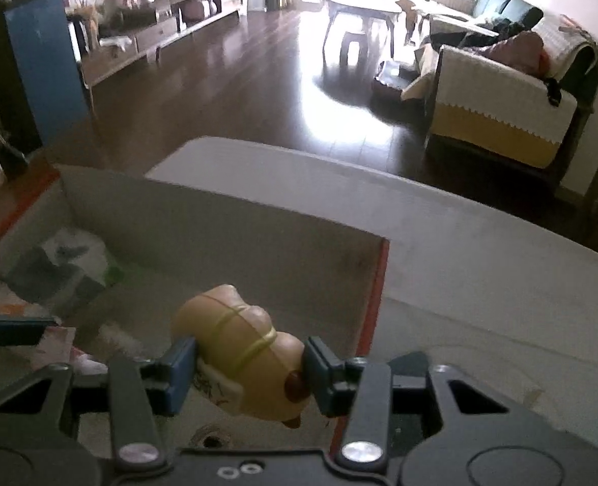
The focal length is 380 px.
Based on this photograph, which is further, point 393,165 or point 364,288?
point 393,165

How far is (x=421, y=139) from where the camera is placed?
2011 mm

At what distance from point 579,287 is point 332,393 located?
0.425m

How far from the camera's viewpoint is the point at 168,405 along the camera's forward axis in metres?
0.088

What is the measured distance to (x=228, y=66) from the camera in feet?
8.468

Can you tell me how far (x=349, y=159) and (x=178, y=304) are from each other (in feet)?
5.360

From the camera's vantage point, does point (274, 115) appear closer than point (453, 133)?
No

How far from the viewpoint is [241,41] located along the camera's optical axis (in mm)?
3019

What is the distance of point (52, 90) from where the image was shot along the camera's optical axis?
166.6 cm

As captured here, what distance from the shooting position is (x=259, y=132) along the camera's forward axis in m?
1.963

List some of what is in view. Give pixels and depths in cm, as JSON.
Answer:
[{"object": "box", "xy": [372, 310], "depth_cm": 20.3}]

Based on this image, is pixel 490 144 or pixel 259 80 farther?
pixel 259 80

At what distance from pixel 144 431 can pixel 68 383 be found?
2.8cm

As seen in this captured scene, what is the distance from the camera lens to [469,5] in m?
3.340

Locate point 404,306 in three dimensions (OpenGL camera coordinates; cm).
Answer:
(9.7, -5.7, -33.4)

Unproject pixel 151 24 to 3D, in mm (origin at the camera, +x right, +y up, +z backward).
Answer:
(-1047, 1655, -2346)

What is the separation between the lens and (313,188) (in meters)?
0.440

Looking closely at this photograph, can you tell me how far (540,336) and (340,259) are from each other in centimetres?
23.7
